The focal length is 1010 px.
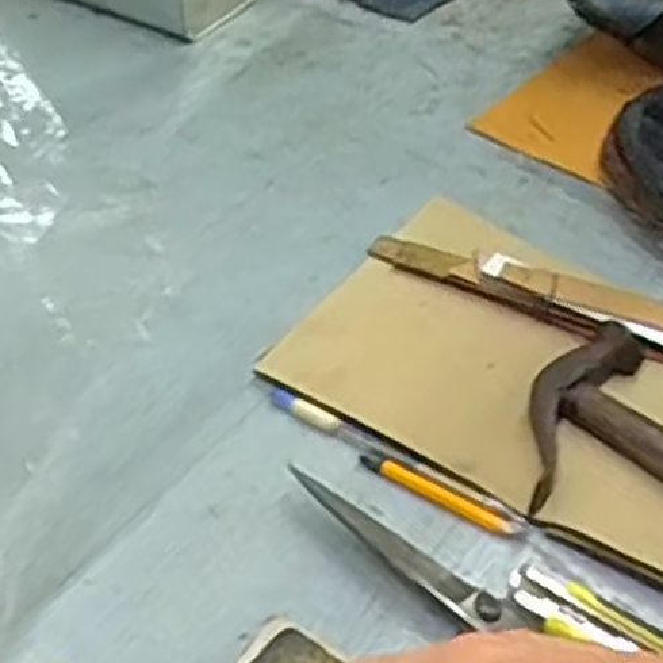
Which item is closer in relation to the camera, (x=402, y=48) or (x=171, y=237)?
(x=171, y=237)

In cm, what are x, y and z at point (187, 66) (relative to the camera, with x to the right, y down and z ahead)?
(-11.8, -21.6, 81.5)

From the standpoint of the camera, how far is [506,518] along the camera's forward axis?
49.6 cm

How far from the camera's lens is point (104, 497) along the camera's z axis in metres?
0.497

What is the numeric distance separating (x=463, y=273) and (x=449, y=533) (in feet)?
0.565

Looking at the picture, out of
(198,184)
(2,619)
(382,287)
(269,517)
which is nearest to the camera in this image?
(2,619)

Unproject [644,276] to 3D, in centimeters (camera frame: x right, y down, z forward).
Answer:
(19.8, -3.5, 63.7)

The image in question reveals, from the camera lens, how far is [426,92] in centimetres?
79.5

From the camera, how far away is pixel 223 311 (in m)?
0.595

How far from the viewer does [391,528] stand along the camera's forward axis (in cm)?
48.4

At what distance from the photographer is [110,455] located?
511 millimetres

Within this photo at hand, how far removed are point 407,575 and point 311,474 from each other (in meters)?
0.076

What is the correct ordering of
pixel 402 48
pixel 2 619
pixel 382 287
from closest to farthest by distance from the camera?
1. pixel 2 619
2. pixel 382 287
3. pixel 402 48

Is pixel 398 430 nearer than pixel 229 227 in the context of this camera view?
Yes

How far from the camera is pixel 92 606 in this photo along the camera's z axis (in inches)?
18.17

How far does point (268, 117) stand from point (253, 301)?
213mm

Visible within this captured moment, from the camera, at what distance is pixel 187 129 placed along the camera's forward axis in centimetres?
74.6

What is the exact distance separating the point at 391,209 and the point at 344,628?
30.7cm

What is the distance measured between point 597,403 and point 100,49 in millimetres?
532

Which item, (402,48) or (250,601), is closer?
(250,601)

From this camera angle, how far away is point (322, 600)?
0.470 metres

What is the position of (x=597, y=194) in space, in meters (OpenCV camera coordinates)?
(0.183, -0.095, 0.689)

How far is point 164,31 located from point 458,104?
0.859 ft
